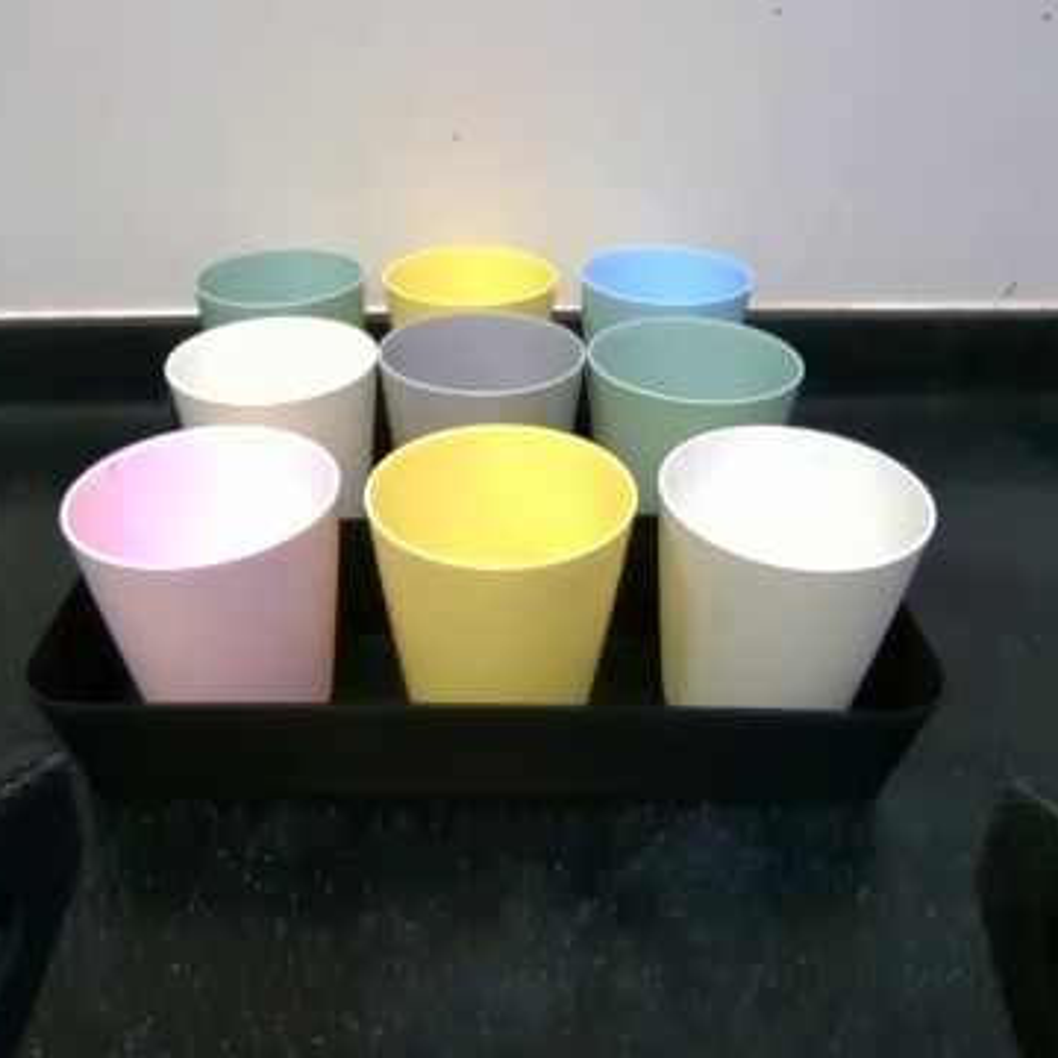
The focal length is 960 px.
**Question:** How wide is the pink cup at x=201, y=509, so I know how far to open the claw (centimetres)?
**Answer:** Just about 6.8 centimetres.

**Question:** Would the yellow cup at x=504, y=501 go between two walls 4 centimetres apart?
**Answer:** no

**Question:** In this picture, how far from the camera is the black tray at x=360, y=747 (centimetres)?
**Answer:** Close to 27.0 centimetres.

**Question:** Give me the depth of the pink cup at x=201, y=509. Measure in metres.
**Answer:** That's 0.290 metres.

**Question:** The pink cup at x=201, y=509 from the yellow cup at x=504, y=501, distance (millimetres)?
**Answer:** Close to 94 millimetres.

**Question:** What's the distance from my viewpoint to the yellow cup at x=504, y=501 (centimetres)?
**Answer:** Depth: 30.4 centimetres.

